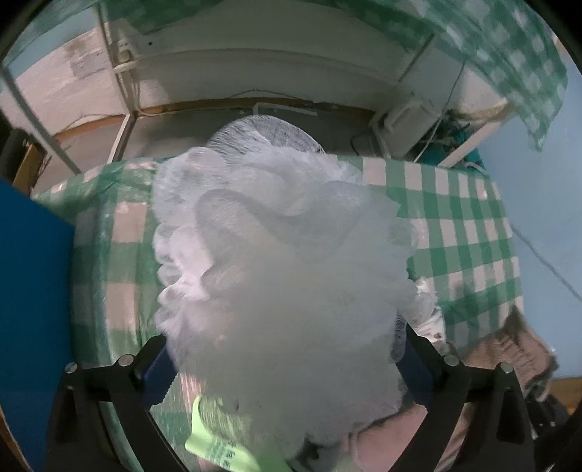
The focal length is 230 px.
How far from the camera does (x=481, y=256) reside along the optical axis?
247mm

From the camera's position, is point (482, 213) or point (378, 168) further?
point (482, 213)

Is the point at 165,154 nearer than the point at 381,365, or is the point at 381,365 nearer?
the point at 381,365

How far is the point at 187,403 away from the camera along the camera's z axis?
0.126 m

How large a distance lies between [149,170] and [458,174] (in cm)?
38.1

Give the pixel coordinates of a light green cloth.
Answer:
(222, 441)

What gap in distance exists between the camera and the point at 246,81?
0.589 meters

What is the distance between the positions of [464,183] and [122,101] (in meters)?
0.920

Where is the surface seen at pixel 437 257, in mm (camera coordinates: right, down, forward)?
(176, 24, 231)

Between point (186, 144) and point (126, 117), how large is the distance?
27.7 cm

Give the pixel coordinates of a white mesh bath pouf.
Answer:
[275, 263]

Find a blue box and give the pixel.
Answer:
[25, 293]

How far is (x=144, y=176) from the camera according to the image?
0.537ft

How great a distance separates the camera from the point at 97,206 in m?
0.148

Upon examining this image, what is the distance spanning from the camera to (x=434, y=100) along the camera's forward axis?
1.779 ft

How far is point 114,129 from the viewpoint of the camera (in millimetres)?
559

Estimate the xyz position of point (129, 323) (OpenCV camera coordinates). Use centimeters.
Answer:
(-12.0, 6.3, 12.9)

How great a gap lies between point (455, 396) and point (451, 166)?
57.4 cm

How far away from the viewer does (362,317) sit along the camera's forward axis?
0.083 m

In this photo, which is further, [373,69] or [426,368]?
[373,69]
